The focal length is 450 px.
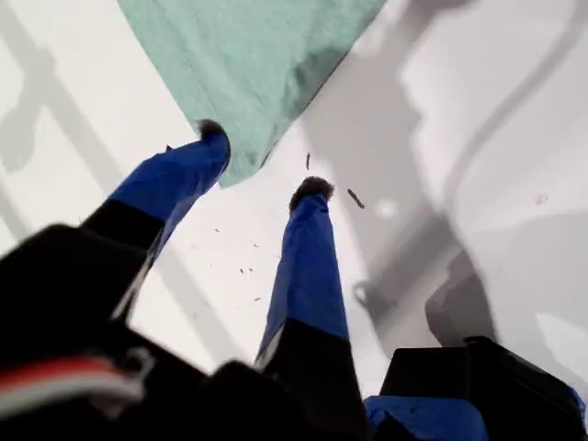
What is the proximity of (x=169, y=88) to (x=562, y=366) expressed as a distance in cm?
29.8

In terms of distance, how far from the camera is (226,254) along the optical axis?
1.095 ft

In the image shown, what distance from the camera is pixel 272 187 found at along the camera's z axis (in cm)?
29.7

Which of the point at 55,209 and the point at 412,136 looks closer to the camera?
the point at 412,136

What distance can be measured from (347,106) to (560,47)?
105 mm

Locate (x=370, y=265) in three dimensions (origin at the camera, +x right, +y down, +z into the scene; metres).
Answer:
(0.051, 0.029, 0.287)

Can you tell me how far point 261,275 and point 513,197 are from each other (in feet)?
0.565

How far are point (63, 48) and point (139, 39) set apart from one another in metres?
0.074

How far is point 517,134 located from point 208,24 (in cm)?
18.5

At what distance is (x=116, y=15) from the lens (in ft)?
1.003

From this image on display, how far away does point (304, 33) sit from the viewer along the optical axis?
0.247 metres

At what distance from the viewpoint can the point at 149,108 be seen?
32.2 cm

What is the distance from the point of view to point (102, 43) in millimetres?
319

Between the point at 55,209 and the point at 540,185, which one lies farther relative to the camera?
the point at 55,209

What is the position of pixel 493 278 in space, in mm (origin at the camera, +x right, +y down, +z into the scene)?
(115, 33, 257)

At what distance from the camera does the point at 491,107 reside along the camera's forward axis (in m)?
0.225

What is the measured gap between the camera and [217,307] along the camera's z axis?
0.355 m

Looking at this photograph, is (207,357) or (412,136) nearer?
(412,136)

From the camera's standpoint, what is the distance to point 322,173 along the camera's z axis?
27.9cm

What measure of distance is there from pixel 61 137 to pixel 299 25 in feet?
0.745

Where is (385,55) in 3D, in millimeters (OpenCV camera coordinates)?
(50, -88, 240)
